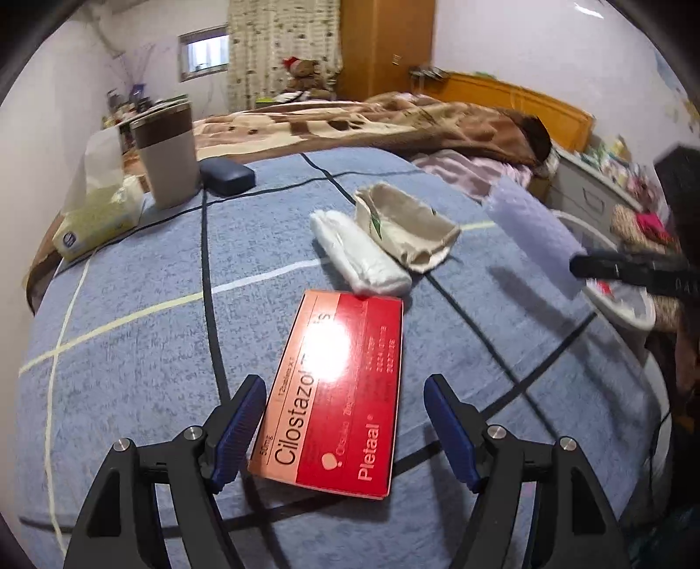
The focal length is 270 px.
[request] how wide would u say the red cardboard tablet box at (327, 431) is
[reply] About 2.3 inches.
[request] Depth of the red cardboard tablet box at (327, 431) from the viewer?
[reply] About 4.2 inches.
